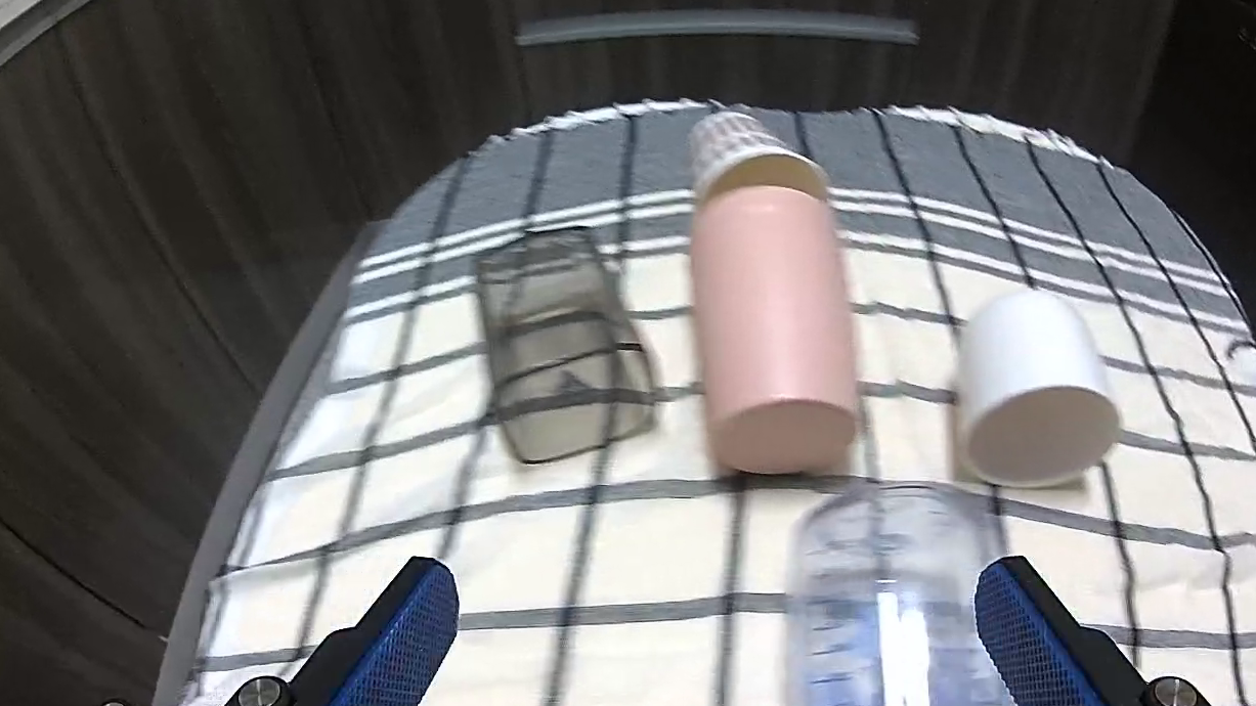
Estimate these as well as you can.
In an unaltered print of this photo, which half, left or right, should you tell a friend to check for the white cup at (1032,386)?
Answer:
right
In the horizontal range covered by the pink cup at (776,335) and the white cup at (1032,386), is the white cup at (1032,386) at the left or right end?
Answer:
right
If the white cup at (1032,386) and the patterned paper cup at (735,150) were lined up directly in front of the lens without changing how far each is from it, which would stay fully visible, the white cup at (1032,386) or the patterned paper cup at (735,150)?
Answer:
the white cup
